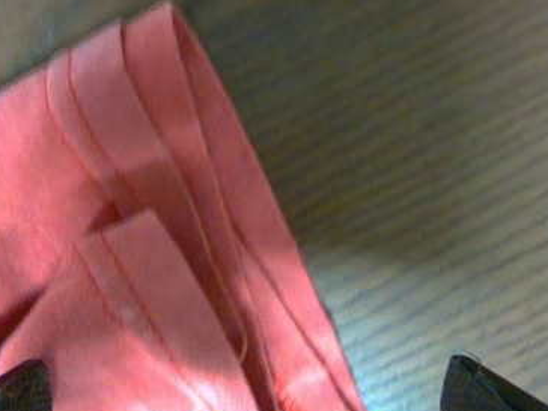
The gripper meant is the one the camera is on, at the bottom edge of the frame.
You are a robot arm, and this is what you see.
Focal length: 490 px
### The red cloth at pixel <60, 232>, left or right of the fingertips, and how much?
4.8 centimetres left

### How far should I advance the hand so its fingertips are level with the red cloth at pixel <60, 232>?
approx. 4.3 centimetres

